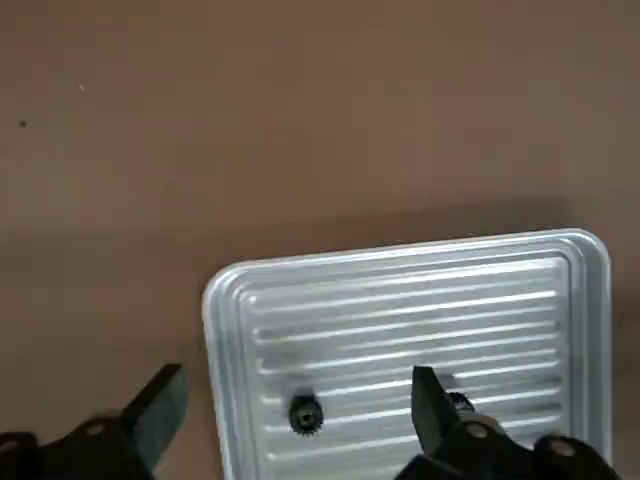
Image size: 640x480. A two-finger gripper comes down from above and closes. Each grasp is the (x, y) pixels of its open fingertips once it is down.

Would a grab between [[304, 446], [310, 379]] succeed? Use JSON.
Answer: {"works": true}

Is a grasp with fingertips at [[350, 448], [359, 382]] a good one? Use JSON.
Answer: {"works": false, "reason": "misses"}

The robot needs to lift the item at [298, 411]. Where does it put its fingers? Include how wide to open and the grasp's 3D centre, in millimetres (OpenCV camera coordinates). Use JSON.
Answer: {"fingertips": [[272, 417], [339, 410]], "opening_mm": 44, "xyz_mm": [-10, 110, 251]}

